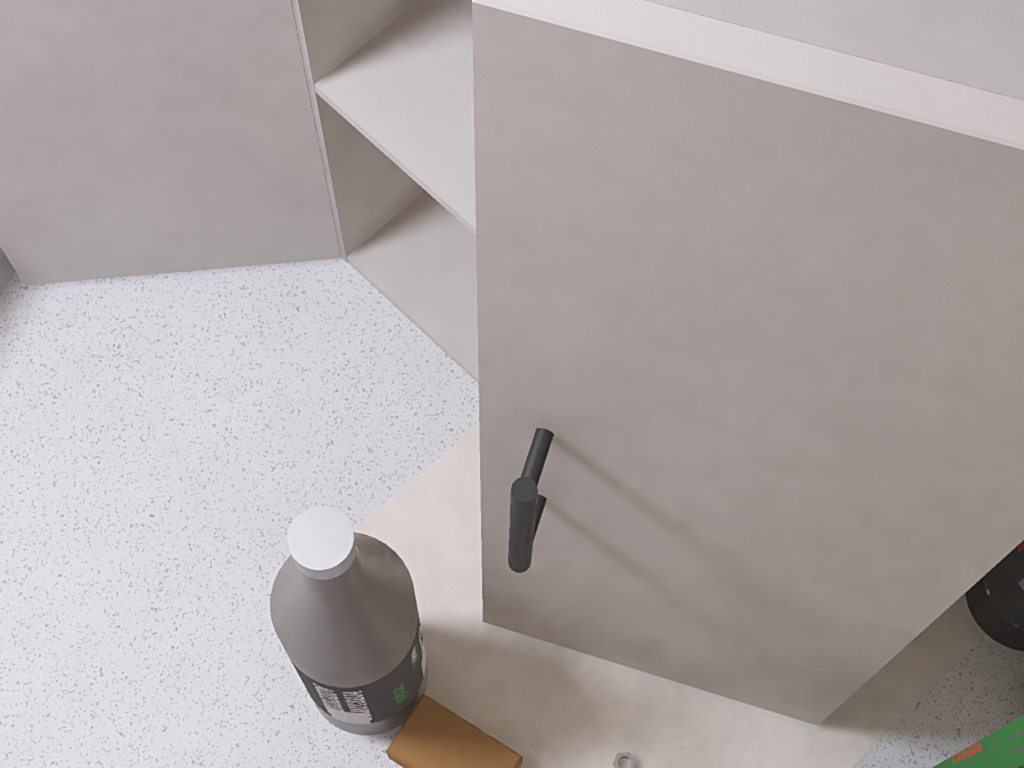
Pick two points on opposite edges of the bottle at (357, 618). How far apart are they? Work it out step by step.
Real size ≈ 7.4 cm
Edge pixels: (275, 632), (417, 608)
Apparent size = √((417 - 275)² + (632 - 608)²) = 144 px
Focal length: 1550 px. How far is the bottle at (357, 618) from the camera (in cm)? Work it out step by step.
Distance from the camera = focal length · real size / apparent size = 1550 · 7.4 / 144 = 79.7 cm
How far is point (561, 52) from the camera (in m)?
0.398
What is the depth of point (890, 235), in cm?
42.9
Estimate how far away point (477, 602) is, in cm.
100.2
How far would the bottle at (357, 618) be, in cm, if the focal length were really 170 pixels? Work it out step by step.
Distance from the camera = focal length · real size / apparent size = 170 · 7.4 / 144 = 8.7 cm
